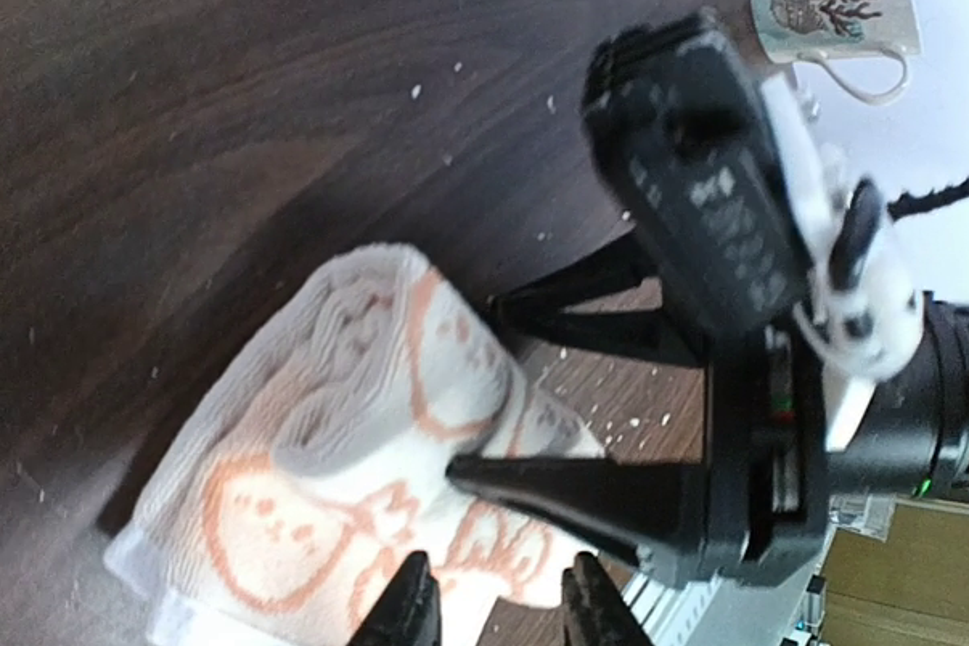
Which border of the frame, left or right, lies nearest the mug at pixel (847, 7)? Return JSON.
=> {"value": "right"}
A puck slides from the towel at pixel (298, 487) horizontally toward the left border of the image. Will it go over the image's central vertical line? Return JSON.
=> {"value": "no"}
